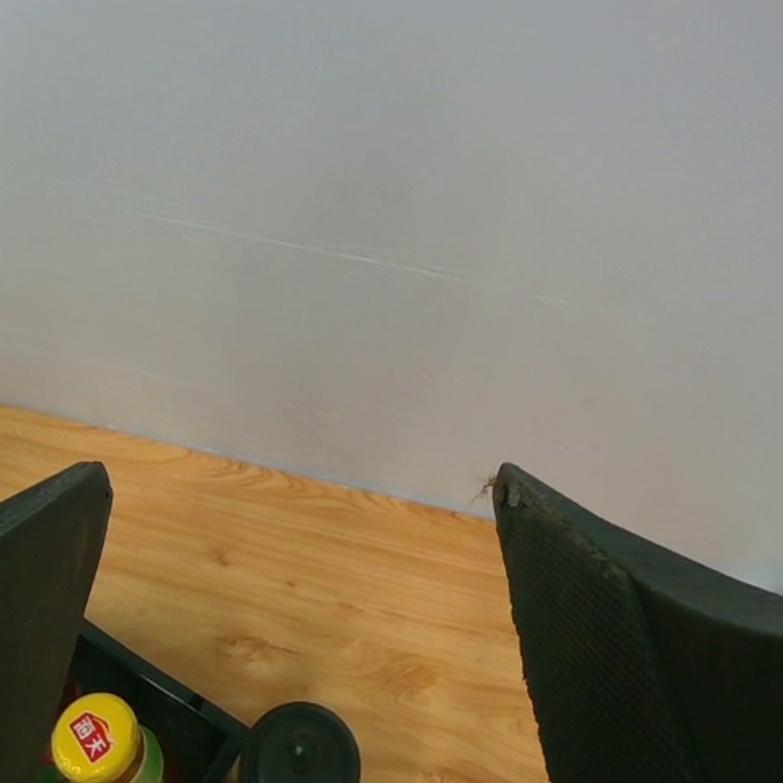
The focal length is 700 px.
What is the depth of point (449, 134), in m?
0.341
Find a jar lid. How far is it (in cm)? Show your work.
Location: (300, 743)
Endpoints: (247, 742), (354, 742)
Apparent span = 354 − 247 = 107 px
Physical span ≈ 5.5 cm
Distance from the camera = focal length × physical span / apparent span = 700 × 5.5 / 107 = 36.0 cm
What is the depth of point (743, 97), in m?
0.299
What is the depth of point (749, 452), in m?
0.455
